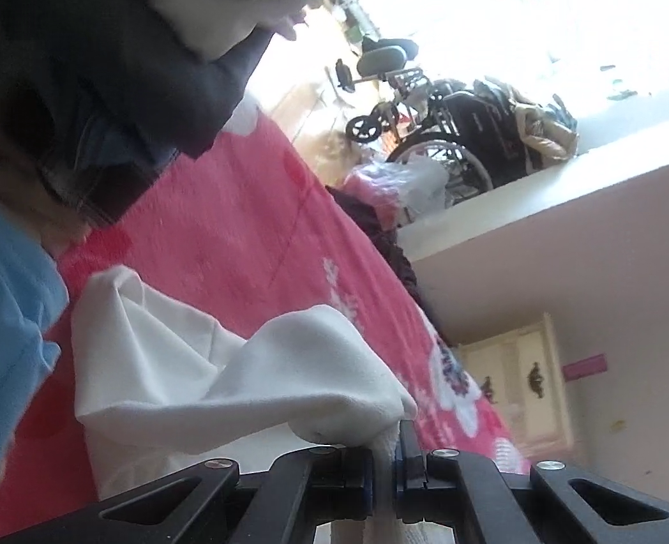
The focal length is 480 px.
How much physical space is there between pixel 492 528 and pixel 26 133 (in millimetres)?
248

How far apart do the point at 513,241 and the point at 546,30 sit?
1.890 meters

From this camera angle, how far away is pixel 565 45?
8.670ft

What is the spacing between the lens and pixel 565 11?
250.2 centimetres

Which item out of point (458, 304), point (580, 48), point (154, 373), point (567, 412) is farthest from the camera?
point (580, 48)

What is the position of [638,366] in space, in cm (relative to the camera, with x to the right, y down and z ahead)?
(126.5, 37.6, 168.0)

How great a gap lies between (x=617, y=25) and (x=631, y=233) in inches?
76.03

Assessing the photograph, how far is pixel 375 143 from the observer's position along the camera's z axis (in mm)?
2156

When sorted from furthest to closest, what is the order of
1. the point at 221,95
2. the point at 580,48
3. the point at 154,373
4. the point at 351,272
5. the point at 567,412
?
the point at 580,48 → the point at 567,412 → the point at 351,272 → the point at 154,373 → the point at 221,95

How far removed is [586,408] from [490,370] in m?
0.500

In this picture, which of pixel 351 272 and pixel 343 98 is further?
pixel 343 98

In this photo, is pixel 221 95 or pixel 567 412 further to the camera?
pixel 567 412

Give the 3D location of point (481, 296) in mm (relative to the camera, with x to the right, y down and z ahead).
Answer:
(570, 91, 1801)

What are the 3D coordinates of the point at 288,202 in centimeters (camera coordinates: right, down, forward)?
(-5.1, -7.7, 52.2)

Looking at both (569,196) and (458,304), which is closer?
(569,196)

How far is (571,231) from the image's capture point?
1.577m

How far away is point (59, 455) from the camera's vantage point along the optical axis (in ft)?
0.741

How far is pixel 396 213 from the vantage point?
190.0 cm

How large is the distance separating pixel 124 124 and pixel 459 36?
3.067 metres

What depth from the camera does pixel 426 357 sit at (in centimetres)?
69.2

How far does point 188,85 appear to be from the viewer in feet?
0.617

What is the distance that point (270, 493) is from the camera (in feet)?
0.259

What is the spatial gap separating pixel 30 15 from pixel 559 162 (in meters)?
1.889
